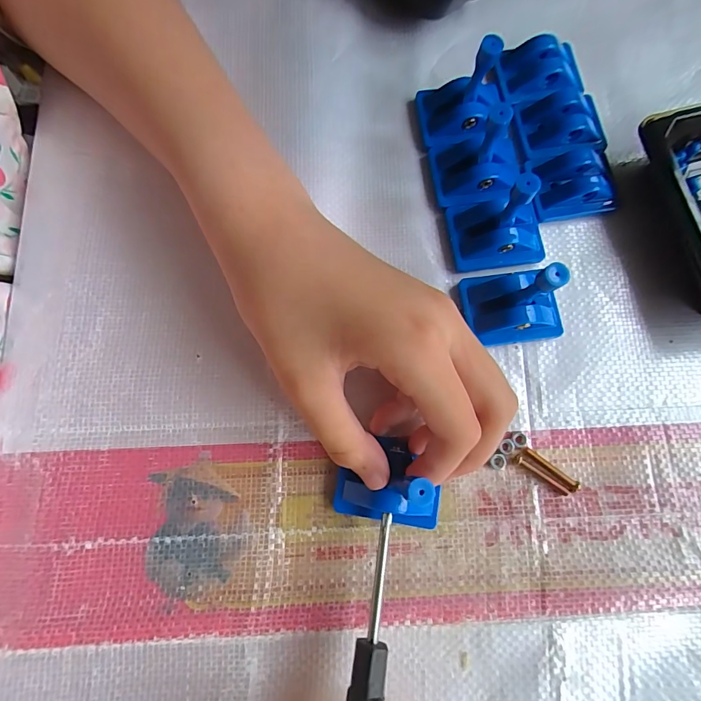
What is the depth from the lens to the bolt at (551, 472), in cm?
18.1
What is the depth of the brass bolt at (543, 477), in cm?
18.0
